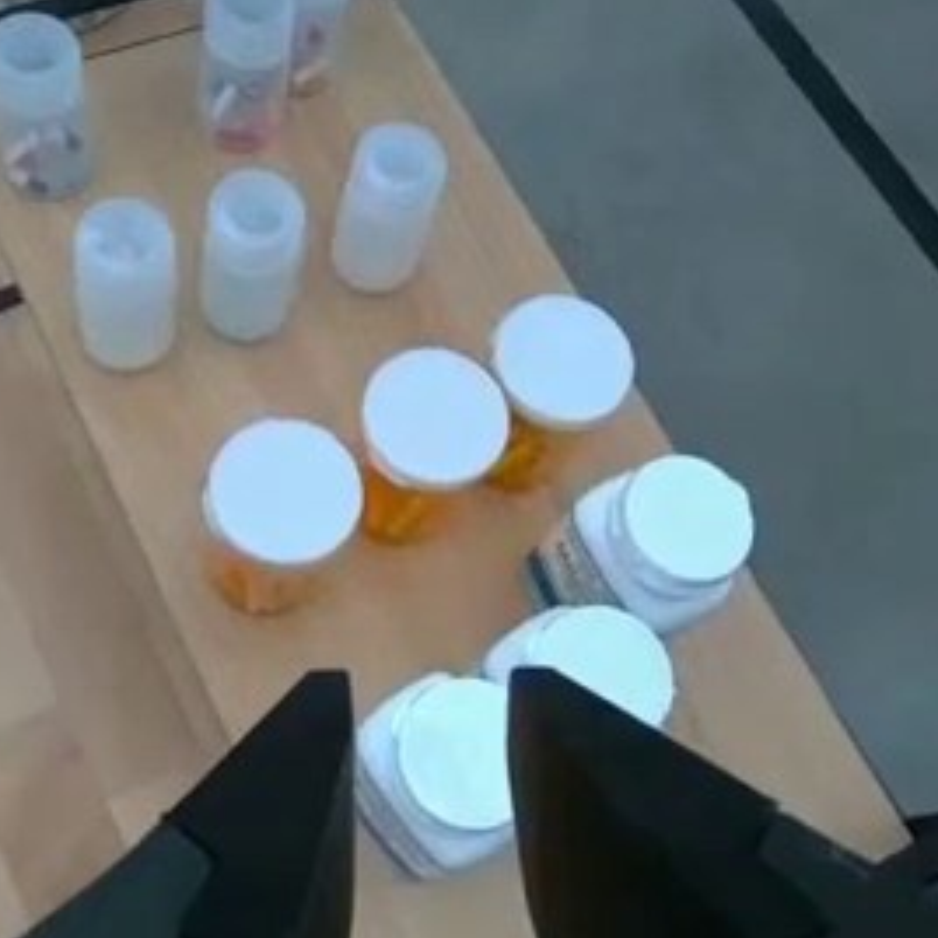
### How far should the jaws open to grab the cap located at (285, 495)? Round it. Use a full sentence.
In reality, the cap located at (285, 495) is 2 inches wide.

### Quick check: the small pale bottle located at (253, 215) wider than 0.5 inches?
yep

